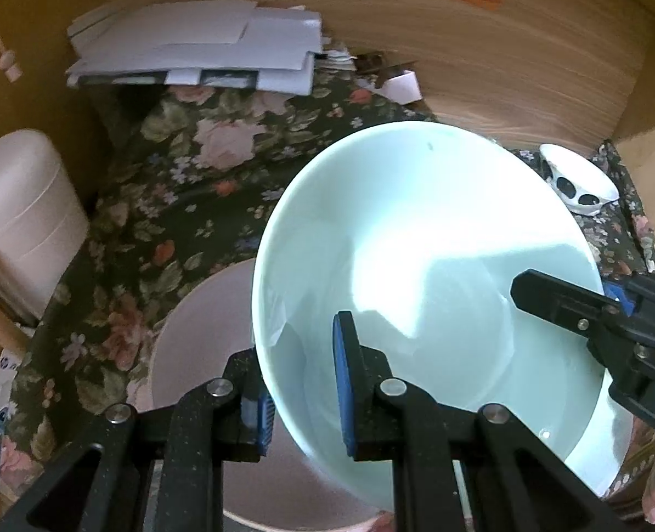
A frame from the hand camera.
[INFO] the large pale green bowl at (421, 268) camera depth: 14.9 cm
[INFO] which nearer the spot at pixel (250, 62) or the spot at pixel (552, 274): the spot at pixel (552, 274)
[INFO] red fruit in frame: nope
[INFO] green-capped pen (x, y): no green-capped pen in view
